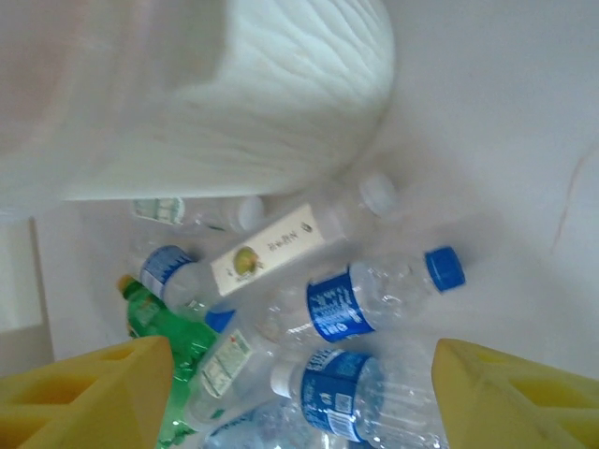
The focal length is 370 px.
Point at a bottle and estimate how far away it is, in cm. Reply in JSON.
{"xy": [377, 292], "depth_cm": 26.2}
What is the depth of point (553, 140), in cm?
24.3
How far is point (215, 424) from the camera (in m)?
0.38
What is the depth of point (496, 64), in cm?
26.1
